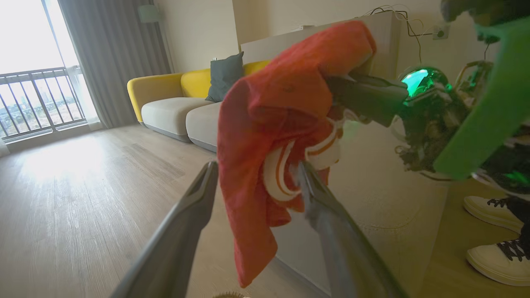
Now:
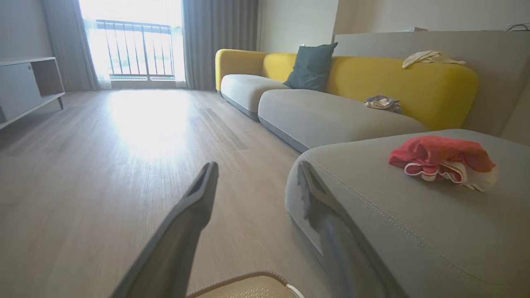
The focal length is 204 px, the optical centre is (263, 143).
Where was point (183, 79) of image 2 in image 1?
[97, 120]
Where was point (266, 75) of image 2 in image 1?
[188, 94]
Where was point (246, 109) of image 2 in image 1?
[175, 134]
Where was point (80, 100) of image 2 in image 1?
out of view
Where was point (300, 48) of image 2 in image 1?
[212, 62]
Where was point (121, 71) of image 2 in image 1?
[16, 130]
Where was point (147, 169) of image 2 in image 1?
[73, 234]
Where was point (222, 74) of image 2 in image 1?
[139, 105]
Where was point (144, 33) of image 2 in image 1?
[35, 81]
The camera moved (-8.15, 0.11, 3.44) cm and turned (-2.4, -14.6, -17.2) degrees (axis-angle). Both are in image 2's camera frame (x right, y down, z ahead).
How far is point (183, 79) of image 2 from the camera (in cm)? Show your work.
Same point in image 1: (97, 120)
Lens distortion: small
Without the rotation = (97, 120) rotated by (2.4, 14.6, 17.2) degrees = (181, 81)
Shift in x = 181 - 183 = -2 px, too small to triangulate
Depth ≈ 304.3 cm
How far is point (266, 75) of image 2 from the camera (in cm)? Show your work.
Same point in image 1: (188, 94)
Lens distortion: small
Without the rotation = (188, 94) rotated by (2.4, 14.6, 17.2) degrees = (260, 76)
Shift in x = 260 - 266 = -6 px, too small to triangulate
Depth ≈ 253.4 cm
